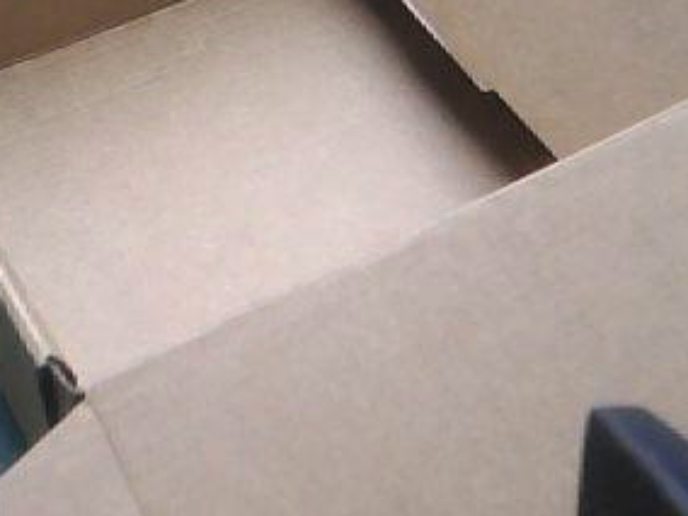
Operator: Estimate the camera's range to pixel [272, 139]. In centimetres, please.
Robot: approx. 46.6 cm
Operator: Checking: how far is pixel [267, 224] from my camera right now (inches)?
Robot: approx. 17.5 in
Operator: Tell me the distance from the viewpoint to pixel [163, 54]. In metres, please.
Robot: approx. 0.483 m
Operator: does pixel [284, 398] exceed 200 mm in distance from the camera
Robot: yes
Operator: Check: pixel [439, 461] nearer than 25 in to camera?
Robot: yes
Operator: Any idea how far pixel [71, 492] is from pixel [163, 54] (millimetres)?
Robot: approx. 236 mm
